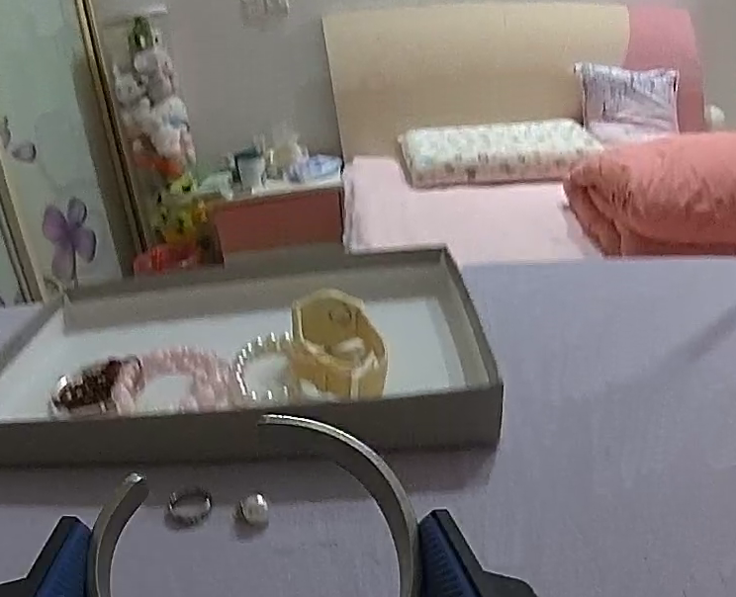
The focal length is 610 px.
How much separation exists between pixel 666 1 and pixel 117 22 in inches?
83.99

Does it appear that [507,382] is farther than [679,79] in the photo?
No

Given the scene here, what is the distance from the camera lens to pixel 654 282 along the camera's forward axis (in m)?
0.461

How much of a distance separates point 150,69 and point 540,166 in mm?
1352

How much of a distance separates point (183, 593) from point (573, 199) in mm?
1540

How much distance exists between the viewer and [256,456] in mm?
299

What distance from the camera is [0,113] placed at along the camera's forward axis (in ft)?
4.763

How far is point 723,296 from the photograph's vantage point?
430mm

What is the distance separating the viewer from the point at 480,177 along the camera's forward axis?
1.846m

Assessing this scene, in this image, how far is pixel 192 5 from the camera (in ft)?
6.778

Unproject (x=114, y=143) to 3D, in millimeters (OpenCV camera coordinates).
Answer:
(-980, -639, 2230)

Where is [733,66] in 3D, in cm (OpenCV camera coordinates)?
(158.5, -100.5, 212.0)

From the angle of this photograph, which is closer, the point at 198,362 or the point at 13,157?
the point at 198,362

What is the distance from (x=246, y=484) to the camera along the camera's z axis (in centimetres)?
28.5

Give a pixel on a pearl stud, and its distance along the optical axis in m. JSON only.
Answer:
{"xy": [253, 511], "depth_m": 0.259}

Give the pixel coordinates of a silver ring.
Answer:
[189, 509]

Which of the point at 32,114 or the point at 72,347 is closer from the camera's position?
the point at 72,347

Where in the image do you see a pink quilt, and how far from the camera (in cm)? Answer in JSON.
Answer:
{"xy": [723, 203], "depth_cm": 108.4}

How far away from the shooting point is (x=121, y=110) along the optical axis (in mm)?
2033

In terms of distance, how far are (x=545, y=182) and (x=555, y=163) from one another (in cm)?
6.9
